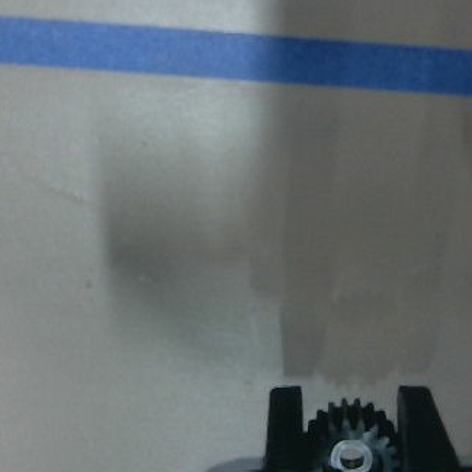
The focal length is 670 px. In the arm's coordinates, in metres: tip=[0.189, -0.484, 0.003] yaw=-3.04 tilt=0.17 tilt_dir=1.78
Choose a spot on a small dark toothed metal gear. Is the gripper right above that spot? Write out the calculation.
Small dark toothed metal gear: pixel (353, 437)
Going straight down, the gripper lands at: (349, 428)
Error right in the picture ~ 0.000 m
Error up in the picture ~ 0.008 m
Picture right, in the arm's axes = (cos(yaw), sin(yaw)) = (cos(-3.04), sin(-3.04)) = (-0.995, -0.101)
Picture up, in the arm's axes = (-sin(yaw), cos(yaw)) = (0.101, -0.995)
Move = error right * picture right + error up * picture up = 0.000 * (-0.995, -0.101) + 0.008 * (0.101, -0.995) = (0.001, -0.008) m
Goal = tip + move = (0.189, -0.484) + (0.001, -0.008) = (0.190, -0.492) m
Distance to move = sqrt(0.001**2 + (-0.008)**2) = 0.008 m
Lined up (within 0.02 m)? 0.008 < 0.02, so yes
